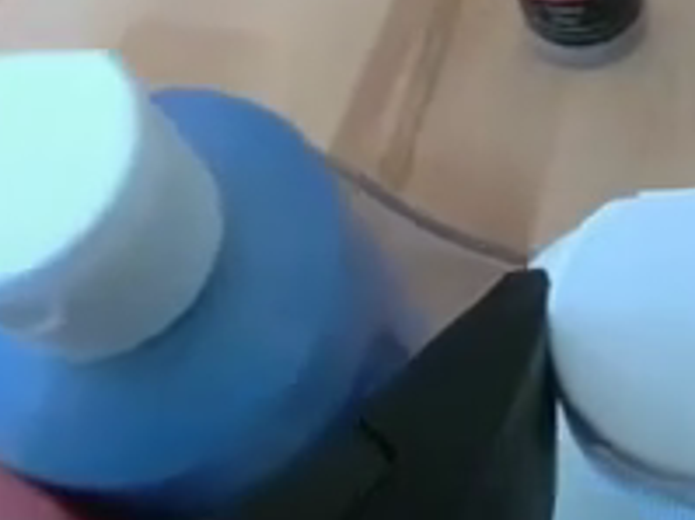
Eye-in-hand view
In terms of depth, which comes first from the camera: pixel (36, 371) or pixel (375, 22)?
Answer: pixel (36, 371)
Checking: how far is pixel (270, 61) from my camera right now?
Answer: 322mm
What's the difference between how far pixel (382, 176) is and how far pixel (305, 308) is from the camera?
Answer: 164mm
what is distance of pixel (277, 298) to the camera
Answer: 133mm
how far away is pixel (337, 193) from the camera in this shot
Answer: 141mm
